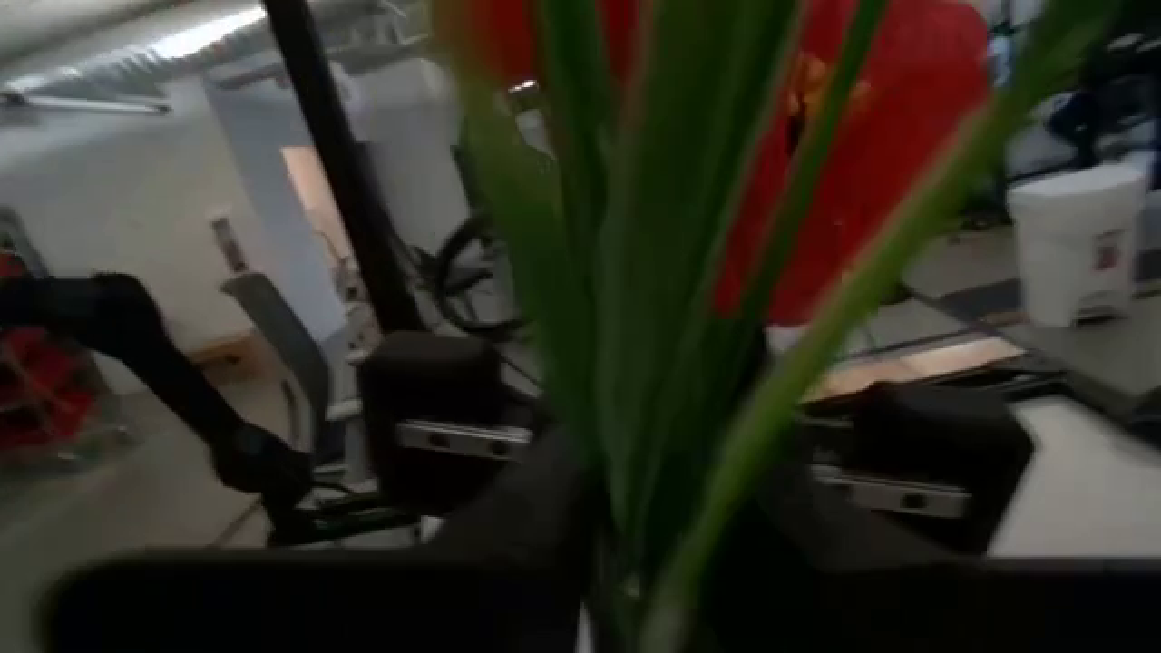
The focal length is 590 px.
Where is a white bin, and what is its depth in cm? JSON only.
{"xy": [1074, 209], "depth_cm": 245.1}
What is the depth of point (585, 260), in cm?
7.4
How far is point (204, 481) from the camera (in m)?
3.249
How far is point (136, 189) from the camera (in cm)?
451.7
